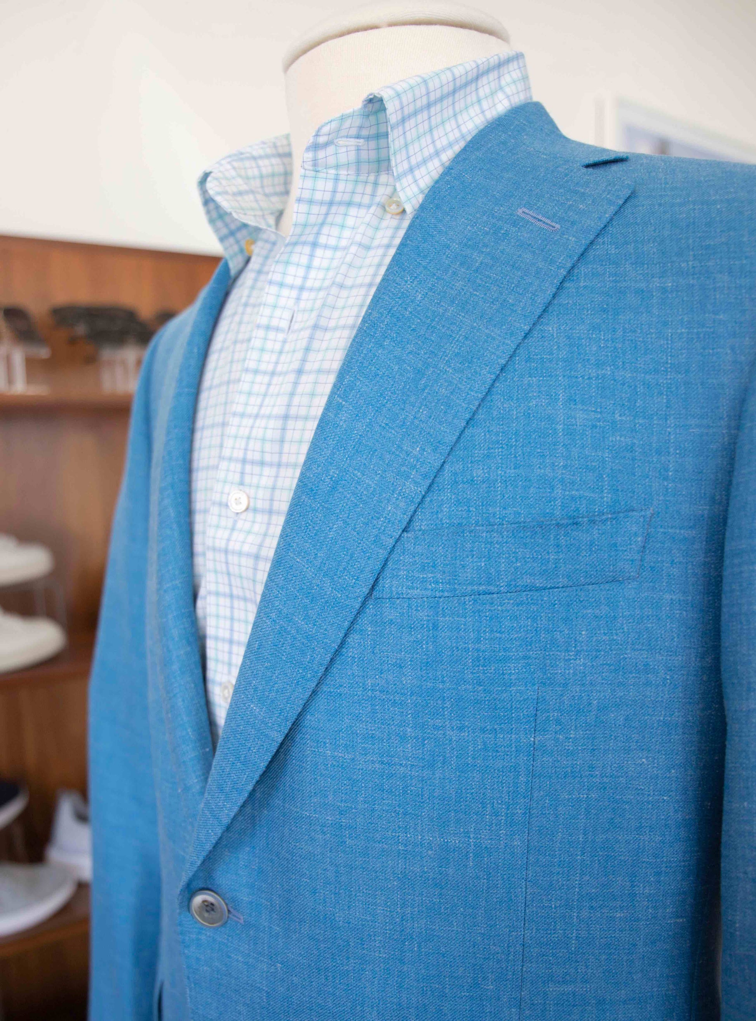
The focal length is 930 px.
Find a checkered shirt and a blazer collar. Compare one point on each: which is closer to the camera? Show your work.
Checkered shirt: at (303, 314), depth ~ 44.9 cm
Blazer collar: at (409, 410), depth ~ 37.0 cm
Comparison: 37.0 < 44.9
Closer: blazer collar
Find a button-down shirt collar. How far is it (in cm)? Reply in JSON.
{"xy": [365, 145], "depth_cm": 43.8}
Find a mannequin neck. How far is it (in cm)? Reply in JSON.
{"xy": [366, 74], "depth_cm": 45.1}
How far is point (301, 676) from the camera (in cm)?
36.9
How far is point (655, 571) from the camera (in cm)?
35.7
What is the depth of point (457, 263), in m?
0.38
